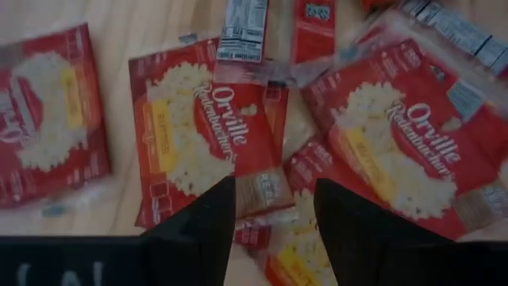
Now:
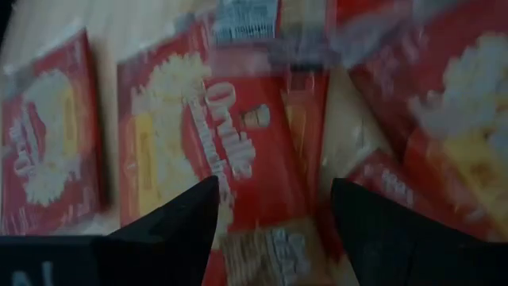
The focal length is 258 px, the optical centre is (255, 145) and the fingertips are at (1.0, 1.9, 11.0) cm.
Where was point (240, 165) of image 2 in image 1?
[239, 138]
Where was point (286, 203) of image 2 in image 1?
[268, 159]
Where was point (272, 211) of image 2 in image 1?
[259, 163]
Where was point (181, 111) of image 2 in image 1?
[193, 102]
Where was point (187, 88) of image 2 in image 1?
[197, 87]
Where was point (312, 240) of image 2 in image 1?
[282, 179]
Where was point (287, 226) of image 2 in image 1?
[269, 171]
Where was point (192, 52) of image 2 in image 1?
[200, 63]
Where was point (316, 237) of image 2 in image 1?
[284, 178]
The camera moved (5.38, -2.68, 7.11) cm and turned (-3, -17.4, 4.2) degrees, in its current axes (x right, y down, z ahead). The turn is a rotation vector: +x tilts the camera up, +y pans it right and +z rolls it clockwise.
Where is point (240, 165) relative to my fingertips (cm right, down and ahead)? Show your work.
Match in image 1: (239, 138)
Lens distortion: small
Without the rotation = (239, 138) rotated by (3, 17.4, -4.2) degrees = (318, 122)
Parallax in x = 318 - 240 = 78 px
Pixels from centre = 318 - 255 = 63 px
Depth = (focal length × move right - pixels from centre × move ahead) / parallax = (258 × 5.38 - 63 × 7.11) / 78 = (1388.04 - 447.93) / 78 = 940.11 / 78 = 12.1 cm
Right of the camera = (x - centre x) × depth / focal length = (240 - 255) × 12.1 / 258 = -0.7 cm
Down from the camera = (y - centre y) × depth / focal length = (165 - 145) × 12.1 / 258 = 0.9 cm
From the fingertips = (right, down, depth) - fingertips = (-0.7, 0.9, 12.1) - (1.0, 1.9, 11.0) = (-1.7, -1.0, 1.1) cm
Between the fingers? maybe
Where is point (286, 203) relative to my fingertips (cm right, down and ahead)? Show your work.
Match in image 1: (268, 159)
Lens distortion: small
Without the rotation = (268, 159) rotated by (3, 17.4, -4.2) degrees = (351, 142)
Parallax in x = 351 - 286 = 65 px
Pixels from centre = 351 - 255 = 96 px
Depth = (focal length × move right - pixels from centre × move ahead) / parallax = (258 × 5.38 - 96 × 7.11) / 65 = (1388.04 - 682.56) / 65 = 705.48 / 65 = 10.9 cm
Right of the camera = (x - centre x) × depth / focal length = (286 - 255) × 10.9 / 258 = 1.3 cm
Down from the camera = (y - centre y) × depth / focal length = (203 - 145) × 10.9 / 258 = 2.5 cm
From the fingertips = (right, down, depth) - fingertips = (1.3, 2.5, 10.9) - (1.0, 1.9, 11.0) = (0.3, 0.6, -0.1) cm
Between the fingers? yes
